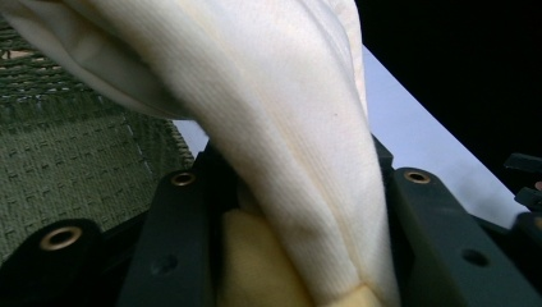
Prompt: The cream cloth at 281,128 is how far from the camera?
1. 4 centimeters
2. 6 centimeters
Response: 2. 6 centimeters

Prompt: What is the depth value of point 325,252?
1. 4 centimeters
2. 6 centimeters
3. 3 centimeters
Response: 2. 6 centimeters

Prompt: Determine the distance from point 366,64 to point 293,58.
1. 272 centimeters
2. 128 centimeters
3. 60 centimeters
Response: 3. 60 centimeters

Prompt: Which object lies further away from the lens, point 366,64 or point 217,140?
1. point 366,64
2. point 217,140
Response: 1. point 366,64

